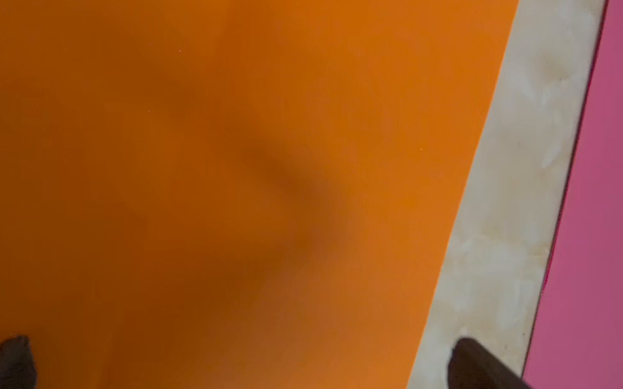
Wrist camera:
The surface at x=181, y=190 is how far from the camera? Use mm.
105 millimeters
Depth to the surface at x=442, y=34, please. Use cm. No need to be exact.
15 centimeters
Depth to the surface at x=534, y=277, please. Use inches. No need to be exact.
9 inches
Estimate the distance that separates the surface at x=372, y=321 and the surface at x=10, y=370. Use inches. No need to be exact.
4 inches
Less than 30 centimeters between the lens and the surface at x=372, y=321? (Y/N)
Y
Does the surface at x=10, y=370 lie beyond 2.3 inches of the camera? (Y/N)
Y
